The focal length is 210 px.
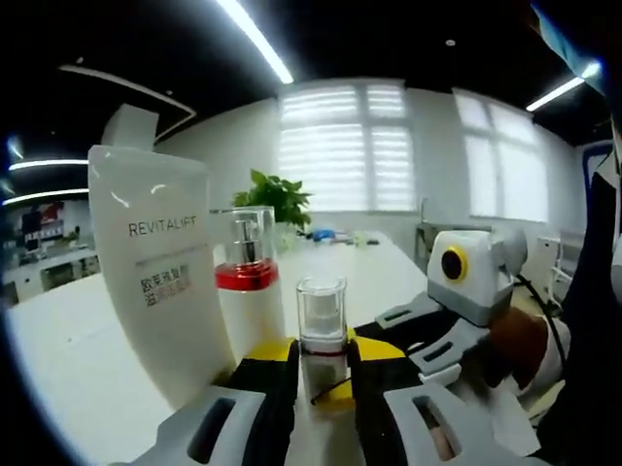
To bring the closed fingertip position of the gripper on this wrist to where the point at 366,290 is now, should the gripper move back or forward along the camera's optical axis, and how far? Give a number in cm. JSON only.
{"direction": "forward", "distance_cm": 29.5}

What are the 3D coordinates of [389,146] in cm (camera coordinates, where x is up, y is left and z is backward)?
(115.4, -79.3, -209.0)

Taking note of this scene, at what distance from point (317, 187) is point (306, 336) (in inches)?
91.20

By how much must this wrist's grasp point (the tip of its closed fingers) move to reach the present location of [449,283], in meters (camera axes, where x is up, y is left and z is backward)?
(0.020, -0.105, -0.015)

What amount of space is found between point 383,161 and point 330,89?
3.885ft

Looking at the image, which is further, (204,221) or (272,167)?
(272,167)

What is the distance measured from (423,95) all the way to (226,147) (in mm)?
2710

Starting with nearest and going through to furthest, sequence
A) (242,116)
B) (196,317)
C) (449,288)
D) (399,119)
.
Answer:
1. (196,317)
2. (449,288)
3. (399,119)
4. (242,116)

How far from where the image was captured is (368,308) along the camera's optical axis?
338 millimetres

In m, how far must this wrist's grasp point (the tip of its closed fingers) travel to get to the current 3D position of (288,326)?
0.180

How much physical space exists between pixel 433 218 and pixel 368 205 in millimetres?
794

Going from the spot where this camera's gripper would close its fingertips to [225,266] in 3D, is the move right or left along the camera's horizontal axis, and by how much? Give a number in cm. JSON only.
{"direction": "left", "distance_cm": 5.5}

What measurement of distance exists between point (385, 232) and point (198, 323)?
233.2 centimetres

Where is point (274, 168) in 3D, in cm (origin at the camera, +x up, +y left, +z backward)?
(94.5, 56.0, -234.7)

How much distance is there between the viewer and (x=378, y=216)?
7.358 feet

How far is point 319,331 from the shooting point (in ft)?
0.348

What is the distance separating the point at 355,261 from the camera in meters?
0.671

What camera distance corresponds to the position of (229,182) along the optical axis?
2460 millimetres

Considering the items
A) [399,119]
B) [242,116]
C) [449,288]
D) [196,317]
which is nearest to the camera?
[196,317]

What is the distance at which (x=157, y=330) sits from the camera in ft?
0.164

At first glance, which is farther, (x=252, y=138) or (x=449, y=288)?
(x=252, y=138)

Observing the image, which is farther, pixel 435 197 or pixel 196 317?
pixel 435 197

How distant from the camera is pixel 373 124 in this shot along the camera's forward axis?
6.809 ft

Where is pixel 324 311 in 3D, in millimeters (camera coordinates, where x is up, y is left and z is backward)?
(-34, -2, -104)

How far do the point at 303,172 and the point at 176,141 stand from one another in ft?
8.035

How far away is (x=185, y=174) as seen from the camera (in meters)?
0.065

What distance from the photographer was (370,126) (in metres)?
2.086
